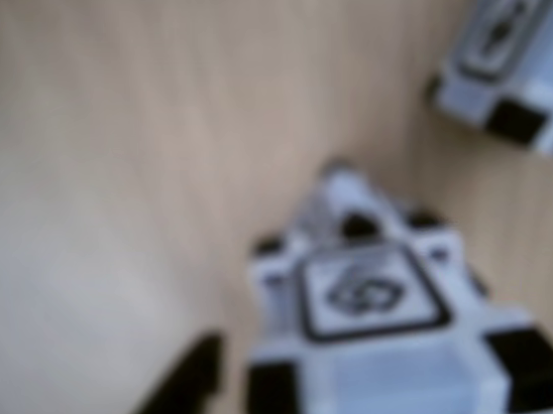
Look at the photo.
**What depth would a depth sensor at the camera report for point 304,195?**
138 millimetres

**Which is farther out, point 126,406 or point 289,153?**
point 126,406

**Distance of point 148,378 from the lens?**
210 millimetres

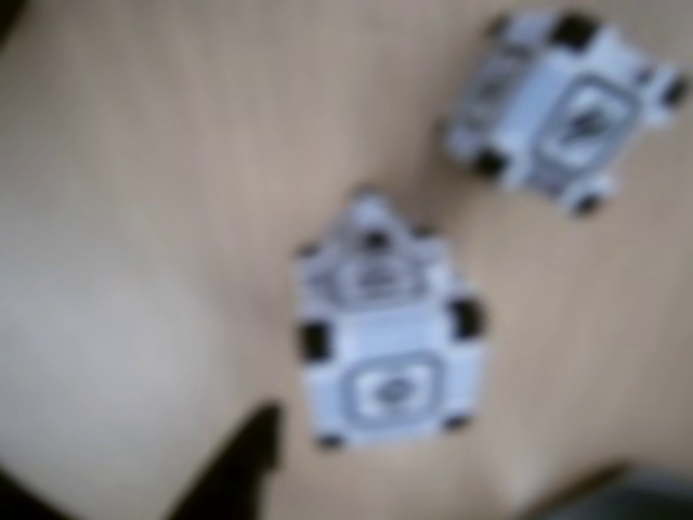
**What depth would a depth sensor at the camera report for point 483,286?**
187 millimetres

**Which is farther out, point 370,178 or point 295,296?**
point 295,296

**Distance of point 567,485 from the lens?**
273 millimetres

